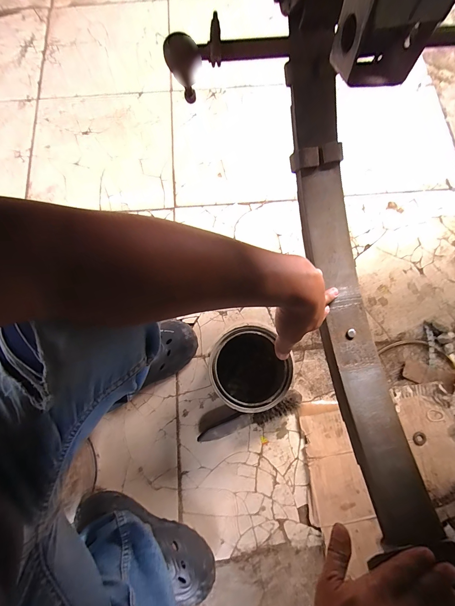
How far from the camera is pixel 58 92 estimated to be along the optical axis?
763 mm

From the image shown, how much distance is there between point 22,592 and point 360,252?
2.698ft

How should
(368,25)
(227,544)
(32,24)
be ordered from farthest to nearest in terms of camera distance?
(32,24) > (227,544) > (368,25)

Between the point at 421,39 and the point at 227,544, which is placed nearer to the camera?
the point at 421,39

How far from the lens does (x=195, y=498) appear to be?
0.564m

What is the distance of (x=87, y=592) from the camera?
0.306m

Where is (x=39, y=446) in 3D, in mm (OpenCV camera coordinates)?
(-197, 150, 286)

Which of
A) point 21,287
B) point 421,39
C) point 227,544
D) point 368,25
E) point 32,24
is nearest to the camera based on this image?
point 21,287

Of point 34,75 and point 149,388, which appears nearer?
point 149,388

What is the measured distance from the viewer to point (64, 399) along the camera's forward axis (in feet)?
0.868

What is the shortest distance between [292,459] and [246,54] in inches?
28.03

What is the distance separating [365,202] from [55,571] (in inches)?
35.86

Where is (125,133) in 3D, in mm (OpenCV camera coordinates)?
(-299, -498, 798)

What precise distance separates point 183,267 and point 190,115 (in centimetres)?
78.5

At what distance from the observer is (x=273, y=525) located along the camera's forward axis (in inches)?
22.39

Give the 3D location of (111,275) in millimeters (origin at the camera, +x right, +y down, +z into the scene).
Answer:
(-82, -20, 194)

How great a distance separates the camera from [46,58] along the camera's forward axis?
77.7 cm

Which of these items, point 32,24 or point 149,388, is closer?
point 149,388

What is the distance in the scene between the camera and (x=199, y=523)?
1.820 ft

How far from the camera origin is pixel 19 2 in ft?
2.236

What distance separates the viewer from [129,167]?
770mm

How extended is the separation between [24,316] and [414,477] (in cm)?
45.9

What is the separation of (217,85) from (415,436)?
104.4 cm
